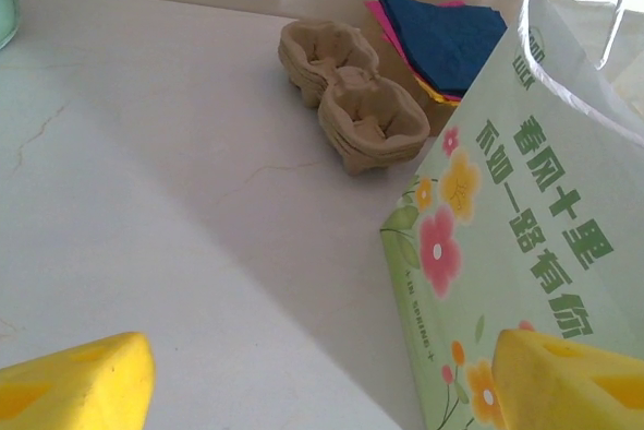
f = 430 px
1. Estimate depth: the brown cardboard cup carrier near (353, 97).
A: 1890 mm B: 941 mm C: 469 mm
C: 469 mm
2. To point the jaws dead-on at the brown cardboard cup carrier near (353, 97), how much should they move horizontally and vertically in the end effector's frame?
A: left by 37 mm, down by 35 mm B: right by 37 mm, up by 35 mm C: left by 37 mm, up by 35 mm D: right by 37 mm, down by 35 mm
D: right by 37 mm, down by 35 mm
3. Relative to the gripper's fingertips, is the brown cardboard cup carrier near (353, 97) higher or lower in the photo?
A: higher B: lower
A: higher
